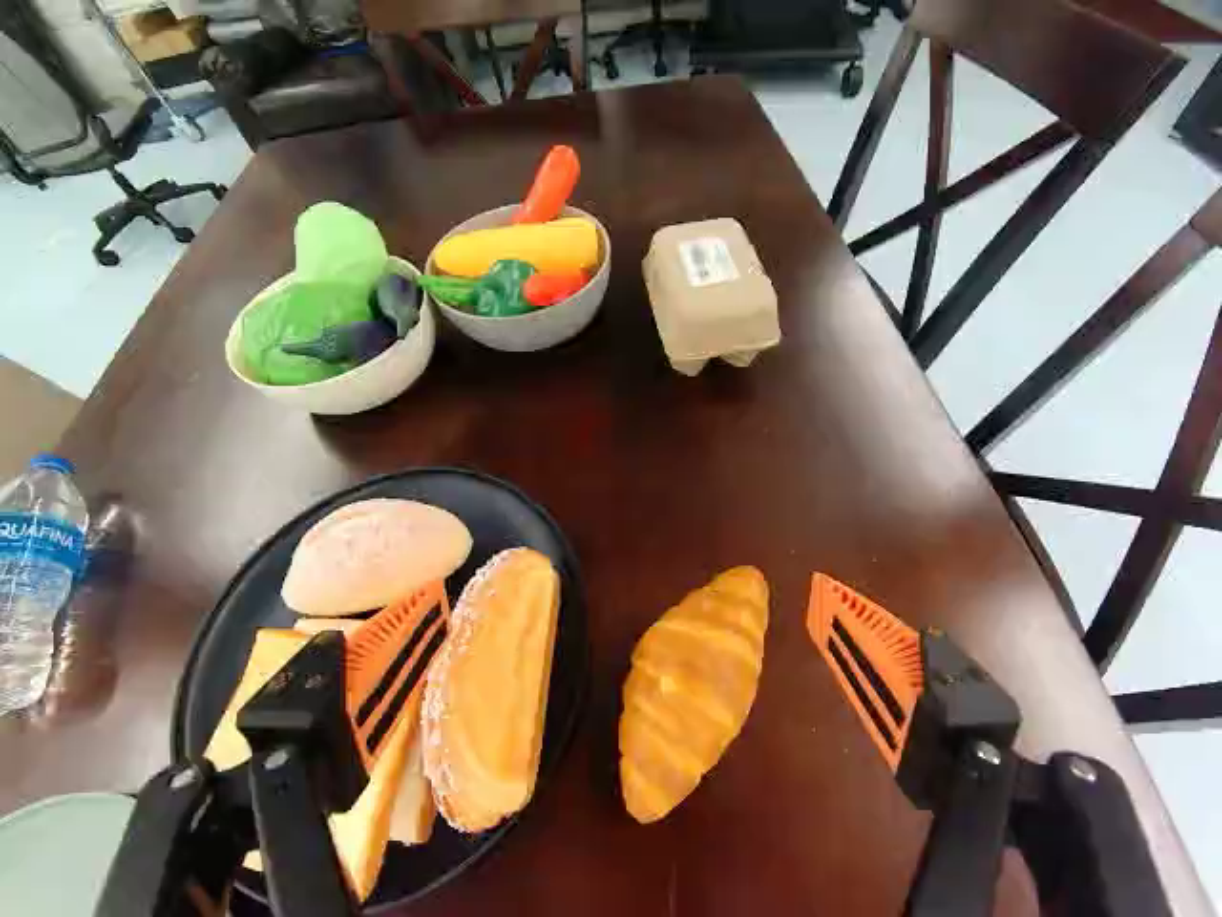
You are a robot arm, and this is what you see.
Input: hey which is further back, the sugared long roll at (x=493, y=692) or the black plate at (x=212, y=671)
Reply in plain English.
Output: Comparing the sugared long roll at (x=493, y=692) with the black plate at (x=212, y=671), the object at greater depth is the black plate.
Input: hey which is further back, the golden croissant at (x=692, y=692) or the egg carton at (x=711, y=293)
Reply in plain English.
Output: Comparing the golden croissant at (x=692, y=692) with the egg carton at (x=711, y=293), the object at greater depth is the egg carton.
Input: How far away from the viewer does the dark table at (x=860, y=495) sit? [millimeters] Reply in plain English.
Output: The depth of the dark table at (x=860, y=495) is 328 mm.
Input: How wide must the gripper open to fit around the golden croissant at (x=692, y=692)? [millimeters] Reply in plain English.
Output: From the image, the width of the golden croissant at (x=692, y=692) is estimated at 65 mm.
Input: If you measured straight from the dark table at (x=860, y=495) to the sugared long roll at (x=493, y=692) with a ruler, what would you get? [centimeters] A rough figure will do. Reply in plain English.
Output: The vector from the dark table at (x=860, y=495) to the sugared long roll at (x=493, y=692) has a length of 27 cm.
